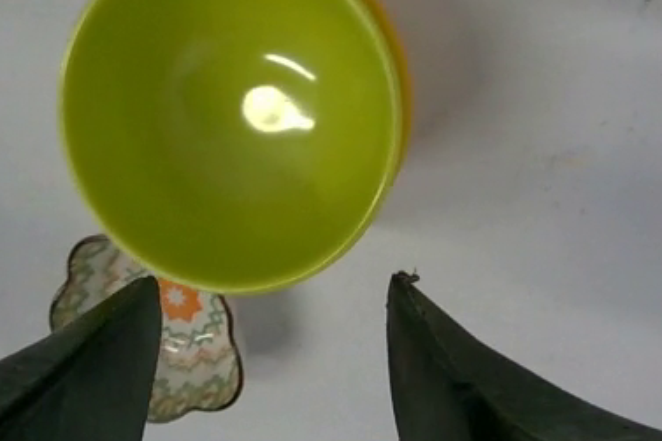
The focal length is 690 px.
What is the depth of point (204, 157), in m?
0.255
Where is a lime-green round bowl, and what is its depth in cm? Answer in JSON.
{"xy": [236, 99], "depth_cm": 25.6}
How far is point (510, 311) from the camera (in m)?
0.295
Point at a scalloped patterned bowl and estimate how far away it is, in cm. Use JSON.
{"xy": [201, 362], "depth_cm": 34.1}
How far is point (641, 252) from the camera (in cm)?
26.7
